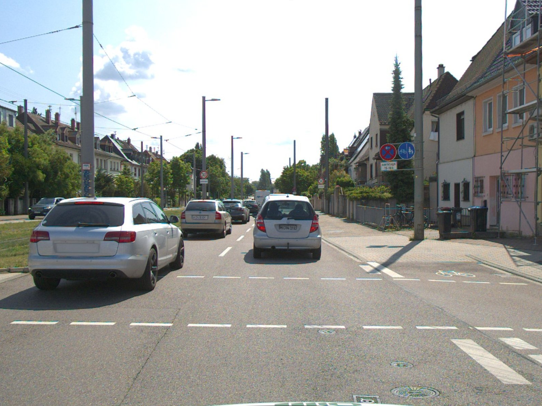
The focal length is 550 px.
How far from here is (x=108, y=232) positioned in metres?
7.91

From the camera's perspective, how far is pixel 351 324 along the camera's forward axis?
22.2 ft

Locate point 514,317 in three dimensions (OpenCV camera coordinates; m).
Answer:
(3.28, 1.48, 7.28)

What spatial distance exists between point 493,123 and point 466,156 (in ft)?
11.5

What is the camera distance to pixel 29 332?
647 centimetres

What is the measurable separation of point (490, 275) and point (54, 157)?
5565cm

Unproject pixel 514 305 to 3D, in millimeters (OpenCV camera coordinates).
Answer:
(3702, 1483, 8220)

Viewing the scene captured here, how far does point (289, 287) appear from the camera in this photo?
9600 mm

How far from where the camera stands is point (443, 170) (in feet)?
100

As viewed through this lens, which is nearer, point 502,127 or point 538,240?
point 538,240

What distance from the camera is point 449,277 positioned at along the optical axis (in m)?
11.0

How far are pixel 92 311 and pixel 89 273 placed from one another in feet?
1.64

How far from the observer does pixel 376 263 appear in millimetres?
13131

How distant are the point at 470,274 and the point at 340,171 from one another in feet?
175

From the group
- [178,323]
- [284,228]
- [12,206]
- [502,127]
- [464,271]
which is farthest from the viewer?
[12,206]

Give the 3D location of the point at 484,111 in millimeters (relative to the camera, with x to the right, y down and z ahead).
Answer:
(9722, -3995, 24591)

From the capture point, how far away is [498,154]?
2279 centimetres

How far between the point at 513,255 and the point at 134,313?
1072 centimetres

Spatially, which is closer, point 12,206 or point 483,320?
point 483,320

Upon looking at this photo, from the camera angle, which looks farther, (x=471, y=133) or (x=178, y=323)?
(x=471, y=133)

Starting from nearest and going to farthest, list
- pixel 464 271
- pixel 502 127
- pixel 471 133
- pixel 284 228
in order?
1. pixel 464 271
2. pixel 284 228
3. pixel 502 127
4. pixel 471 133

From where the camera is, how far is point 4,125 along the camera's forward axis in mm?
55559

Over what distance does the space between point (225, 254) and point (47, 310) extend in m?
7.63
